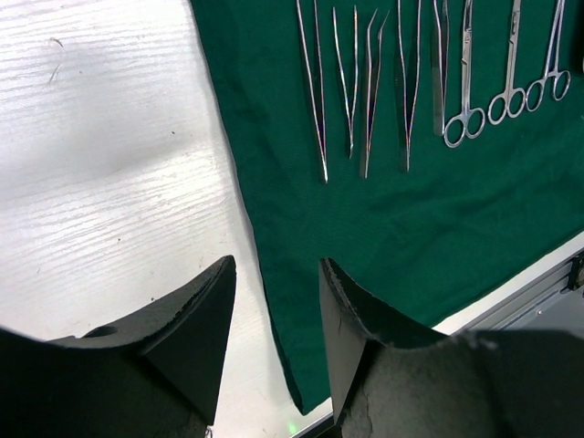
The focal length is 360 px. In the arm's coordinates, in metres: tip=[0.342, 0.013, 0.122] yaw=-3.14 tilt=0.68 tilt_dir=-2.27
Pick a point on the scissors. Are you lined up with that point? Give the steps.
Scissors: pixel (463, 118)
Going straight down, the gripper lands at: (209, 194)
Gap right in the picture ~ 0.234 m
Gap up in the picture ~ 0.040 m
Picture right, in the arm's axes = (cos(yaw), sin(yaw)) = (cos(-3.14), sin(-3.14)) = (-1.000, -0.002)
Picture up, in the arm's axes = (-sin(yaw), cos(yaw)) = (0.002, -1.000)
Move = gap right * picture right + gap up * picture up = 0.234 * (-1.000, -0.002) + 0.040 * (0.002, -1.000) = (-0.234, -0.040) m
Goal = tip + move = (0.342, 0.013) + (-0.234, -0.040) = (0.108, -0.027) m
Distance to move = sqrt((-0.234)**2 + (-0.040)**2) = 0.237 m
Lined up (within 0.02 m)? 0.237 >= 0.02, so no
